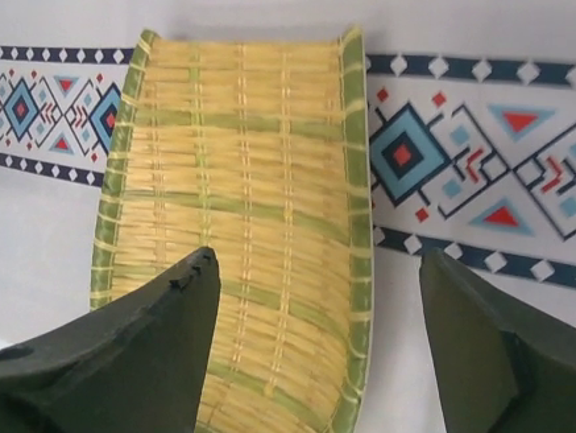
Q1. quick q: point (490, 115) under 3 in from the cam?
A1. No

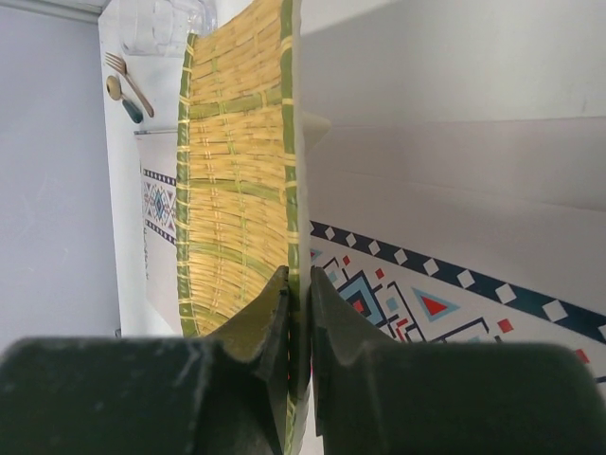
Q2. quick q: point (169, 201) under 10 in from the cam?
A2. No

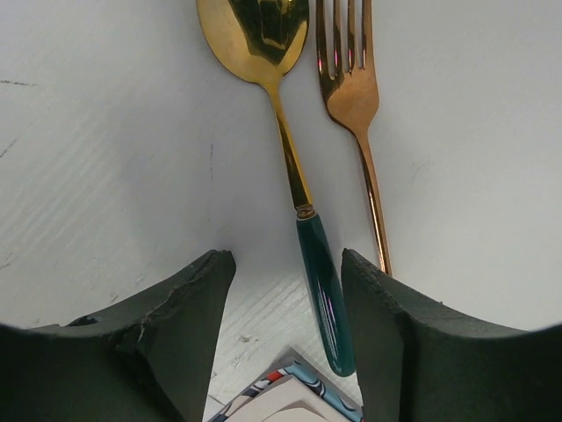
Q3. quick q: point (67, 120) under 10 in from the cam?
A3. Yes

